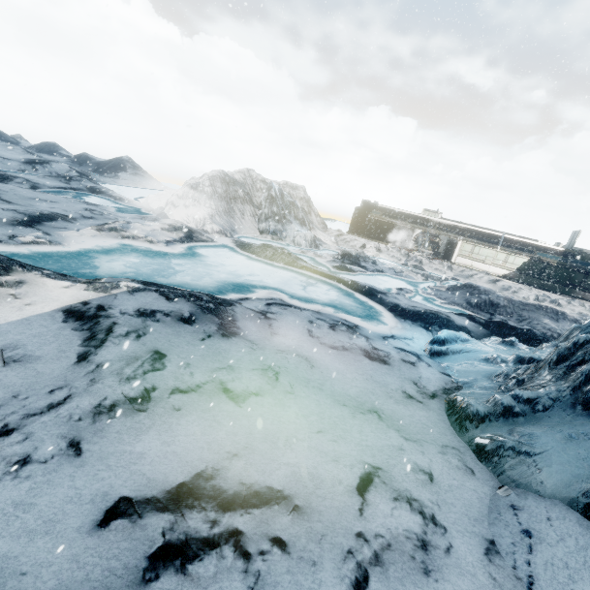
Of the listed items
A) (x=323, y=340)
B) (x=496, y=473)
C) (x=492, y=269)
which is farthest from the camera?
(x=492, y=269)

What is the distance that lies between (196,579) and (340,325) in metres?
9.96

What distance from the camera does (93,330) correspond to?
8419 millimetres

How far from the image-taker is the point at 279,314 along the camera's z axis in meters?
12.8

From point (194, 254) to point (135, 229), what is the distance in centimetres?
444

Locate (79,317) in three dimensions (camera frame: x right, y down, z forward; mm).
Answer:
(-6077, 631, 8865)

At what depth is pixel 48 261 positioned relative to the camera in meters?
14.1

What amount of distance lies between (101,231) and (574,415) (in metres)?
22.8

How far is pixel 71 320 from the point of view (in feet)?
28.6

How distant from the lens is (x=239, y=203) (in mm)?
32240

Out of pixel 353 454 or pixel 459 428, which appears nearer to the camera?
pixel 353 454

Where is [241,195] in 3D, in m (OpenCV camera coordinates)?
(-5.57, -10.46, 32.75)

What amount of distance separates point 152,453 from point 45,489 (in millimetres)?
1511

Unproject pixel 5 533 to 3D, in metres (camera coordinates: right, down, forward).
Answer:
(-3.71, 3.06, 4.00)

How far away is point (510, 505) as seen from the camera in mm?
5990

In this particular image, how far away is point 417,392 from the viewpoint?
31.0 ft

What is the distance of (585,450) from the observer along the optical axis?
250 inches

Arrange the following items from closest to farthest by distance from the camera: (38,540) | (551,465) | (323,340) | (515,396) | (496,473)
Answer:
(38,540), (551,465), (496,473), (515,396), (323,340)

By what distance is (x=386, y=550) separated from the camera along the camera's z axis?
4.67m

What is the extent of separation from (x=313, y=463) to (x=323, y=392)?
2506 millimetres

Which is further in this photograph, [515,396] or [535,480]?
[515,396]

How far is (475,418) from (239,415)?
602 cm

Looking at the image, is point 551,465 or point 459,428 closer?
point 551,465
